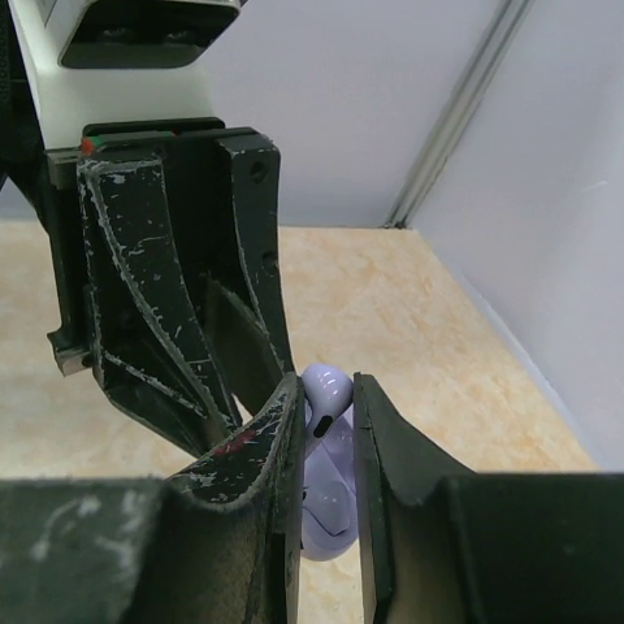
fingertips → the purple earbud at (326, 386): 1.0 cm
